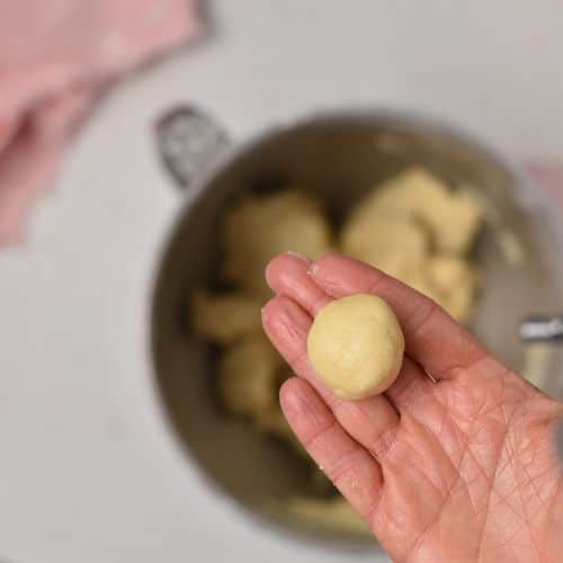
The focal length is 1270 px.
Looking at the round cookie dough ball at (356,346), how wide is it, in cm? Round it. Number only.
3
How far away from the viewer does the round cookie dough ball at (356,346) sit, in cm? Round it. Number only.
46
